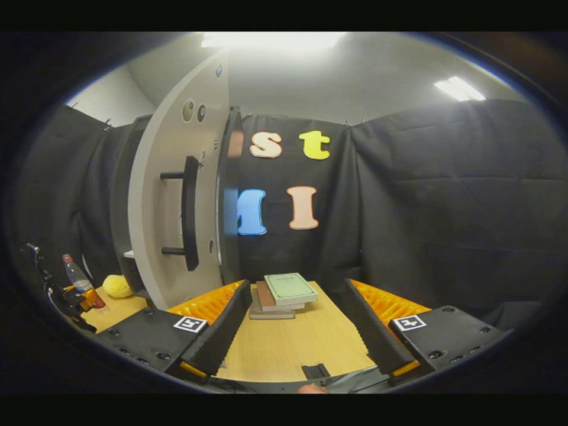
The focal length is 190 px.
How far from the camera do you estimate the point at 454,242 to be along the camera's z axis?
22.19 inches

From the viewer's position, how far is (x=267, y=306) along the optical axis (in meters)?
0.63

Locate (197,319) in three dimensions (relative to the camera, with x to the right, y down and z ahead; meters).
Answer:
(-0.045, 0.060, 0.078)

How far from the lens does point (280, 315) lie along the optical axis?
0.62m

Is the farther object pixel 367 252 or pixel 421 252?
pixel 367 252

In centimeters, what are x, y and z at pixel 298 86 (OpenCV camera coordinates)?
(10.2, -114.9, 123.1)

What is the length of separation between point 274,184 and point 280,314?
771 mm

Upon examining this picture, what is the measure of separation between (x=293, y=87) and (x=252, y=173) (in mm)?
914

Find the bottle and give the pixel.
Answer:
[77,274]

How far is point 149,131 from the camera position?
129mm

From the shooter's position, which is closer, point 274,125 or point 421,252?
point 421,252

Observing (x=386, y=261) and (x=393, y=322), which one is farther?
(x=386, y=261)

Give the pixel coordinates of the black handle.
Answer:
(189, 213)

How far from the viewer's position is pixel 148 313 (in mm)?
73

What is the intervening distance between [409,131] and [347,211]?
25.54 inches

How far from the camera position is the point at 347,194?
1.14 meters

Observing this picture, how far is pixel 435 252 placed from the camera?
0.65m

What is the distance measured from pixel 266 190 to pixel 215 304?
101.2 centimetres

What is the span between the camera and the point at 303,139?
3.797ft
